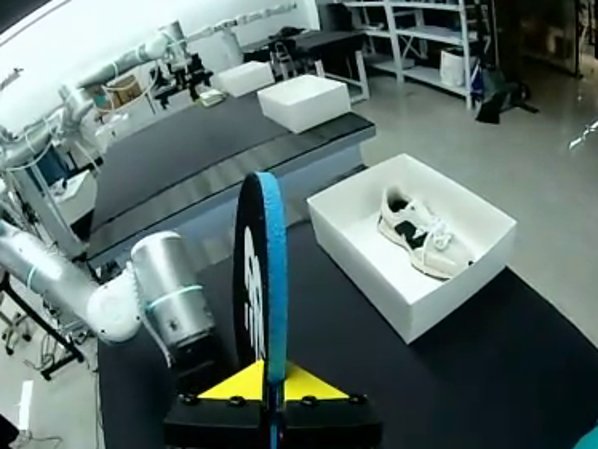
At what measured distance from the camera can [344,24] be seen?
12.461ft

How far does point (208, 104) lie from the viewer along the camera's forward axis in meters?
2.159

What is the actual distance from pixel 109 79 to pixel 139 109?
117.13 inches

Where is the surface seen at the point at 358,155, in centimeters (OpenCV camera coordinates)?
(25.9, -29.5, 140.8)

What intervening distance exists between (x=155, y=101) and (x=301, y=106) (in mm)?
2855

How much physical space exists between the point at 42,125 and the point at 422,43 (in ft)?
13.911

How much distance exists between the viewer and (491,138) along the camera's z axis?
2514 millimetres

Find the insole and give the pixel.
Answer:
(259,264)

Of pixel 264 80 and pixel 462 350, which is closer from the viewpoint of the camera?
pixel 462 350

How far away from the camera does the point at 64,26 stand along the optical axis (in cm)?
292.7

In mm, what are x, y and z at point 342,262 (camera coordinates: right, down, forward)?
(100, 86, 754)

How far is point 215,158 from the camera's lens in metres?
1.442

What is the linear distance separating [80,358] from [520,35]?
514.5cm

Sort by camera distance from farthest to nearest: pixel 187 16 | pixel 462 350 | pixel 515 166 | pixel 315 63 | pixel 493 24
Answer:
pixel 187 16 > pixel 315 63 > pixel 493 24 > pixel 515 166 > pixel 462 350

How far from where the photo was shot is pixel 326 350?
0.633m

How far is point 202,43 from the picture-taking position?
3682mm

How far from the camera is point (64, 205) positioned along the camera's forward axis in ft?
6.644

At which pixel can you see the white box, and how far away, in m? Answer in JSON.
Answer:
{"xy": [411, 248], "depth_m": 0.746}

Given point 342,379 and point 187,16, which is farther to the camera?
point 187,16
